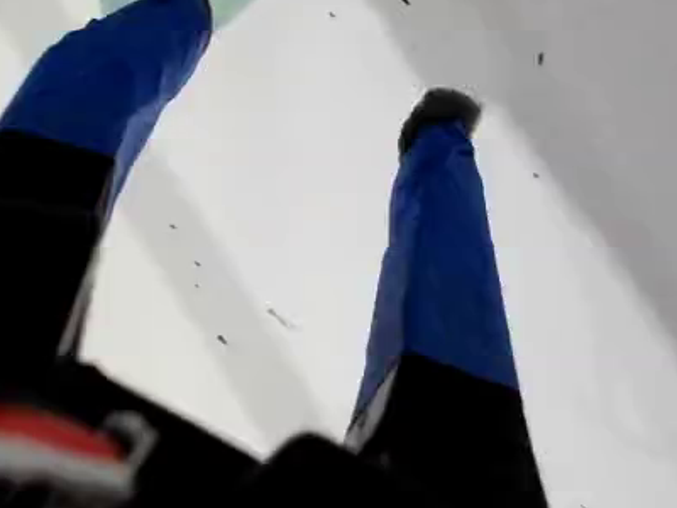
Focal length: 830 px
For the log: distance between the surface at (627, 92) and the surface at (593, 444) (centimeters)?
11 centimeters

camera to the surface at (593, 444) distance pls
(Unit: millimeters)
249 millimeters

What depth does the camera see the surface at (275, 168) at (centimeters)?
27 centimeters

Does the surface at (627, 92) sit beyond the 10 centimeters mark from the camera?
yep

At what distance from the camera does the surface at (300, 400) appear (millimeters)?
326 millimeters

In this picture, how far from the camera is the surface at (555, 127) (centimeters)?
20 centimeters

